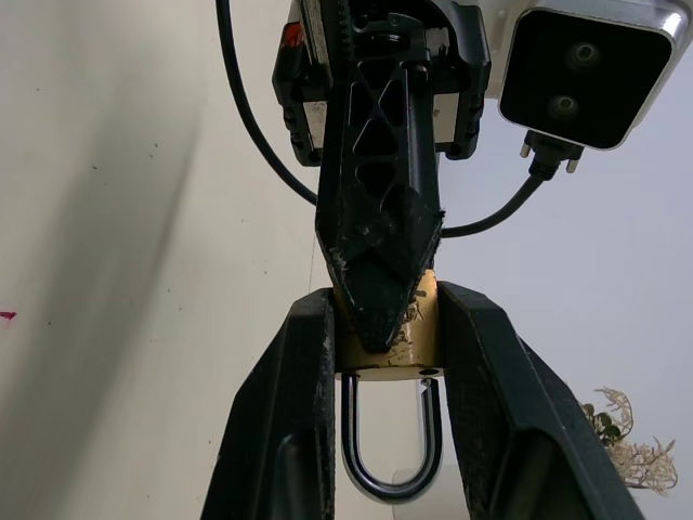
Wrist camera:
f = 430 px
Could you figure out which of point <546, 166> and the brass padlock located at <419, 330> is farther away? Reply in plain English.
It would be point <546, 166>.
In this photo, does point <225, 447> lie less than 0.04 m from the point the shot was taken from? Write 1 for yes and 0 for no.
0
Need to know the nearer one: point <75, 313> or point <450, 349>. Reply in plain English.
It looks like point <450, 349> is nearer.
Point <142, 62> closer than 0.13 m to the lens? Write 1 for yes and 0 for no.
0
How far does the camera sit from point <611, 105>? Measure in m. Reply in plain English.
Its depth is about 0.13 m.
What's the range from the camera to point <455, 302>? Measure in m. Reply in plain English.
That's 0.08 m.
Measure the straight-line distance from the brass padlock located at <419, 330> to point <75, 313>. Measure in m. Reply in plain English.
Roughly 0.17 m in a straight line.
